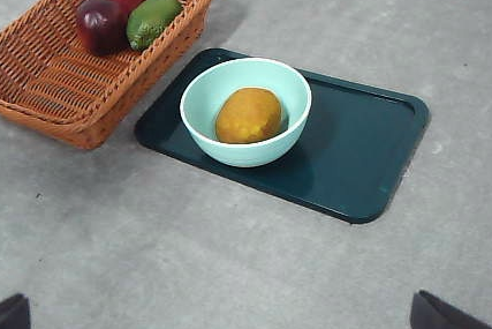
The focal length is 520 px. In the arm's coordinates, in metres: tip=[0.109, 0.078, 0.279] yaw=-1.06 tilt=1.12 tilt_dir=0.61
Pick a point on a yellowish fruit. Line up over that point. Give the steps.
Yellowish fruit: at (249, 114)
Going straight down, the gripper lands: below the image
Offset right in the image ≈ -0.011 m
Offset up in the image ≈ 0.307 m
Image right, in the arm's axes = (cos(yaw), sin(yaw)) = (cos(-1.06), sin(-1.06)) = (0.489, -0.872)
Image up, in the arm's axes = (-sin(yaw), cos(yaw)) = (0.872, 0.489)
Move = offset right · image right + offset up · image up = -0.011 · (0.489, -0.872) + 0.307 · (0.872, 0.489) = (0.262, 0.160) m
New position = tip + move = (0.109, 0.078) + (0.262, 0.160) = (0.371, 0.238) m
Length of the move = √(0.262² + 0.160²) = 0.307 m
Already lined up (within 0.02 m)? 0.307 ≥ 0.02, so no
